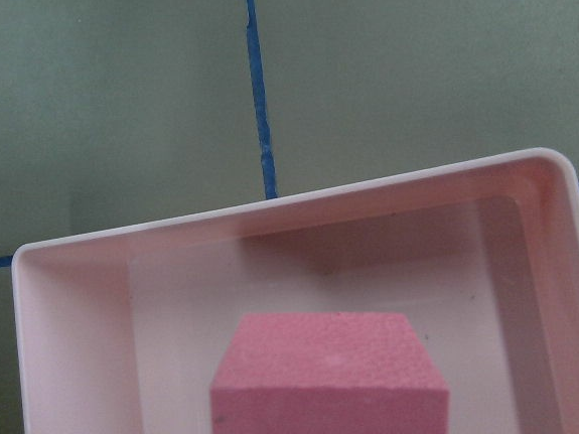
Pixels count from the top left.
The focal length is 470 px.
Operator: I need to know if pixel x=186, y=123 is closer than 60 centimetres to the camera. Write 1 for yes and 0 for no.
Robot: 1
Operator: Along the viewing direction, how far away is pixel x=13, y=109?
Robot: about 42.4 centimetres
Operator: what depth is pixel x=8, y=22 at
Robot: about 43.4 centimetres
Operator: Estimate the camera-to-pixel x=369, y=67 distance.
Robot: about 32.3 centimetres
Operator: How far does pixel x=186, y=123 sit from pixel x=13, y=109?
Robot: about 18.5 centimetres
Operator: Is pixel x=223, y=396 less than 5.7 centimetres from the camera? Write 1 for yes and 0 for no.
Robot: 0
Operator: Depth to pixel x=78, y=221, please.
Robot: about 39.1 centimetres
